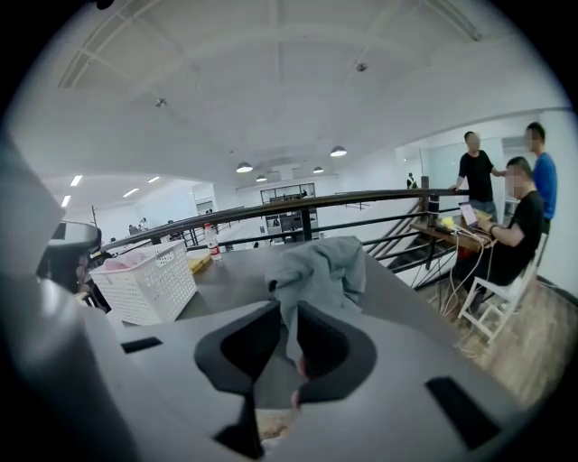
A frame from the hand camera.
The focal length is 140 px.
sensor-to-point at 271,124 distance (m) = 3.52
the point at 265,272 vs the point at 181,166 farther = point at 181,166
camera depth of the point at 304,211 (m) = 0.96
depth separation the point at 176,254 to the point at 271,110 (m) = 2.54
the point at 327,113 distance from viewpoint (m) = 3.13
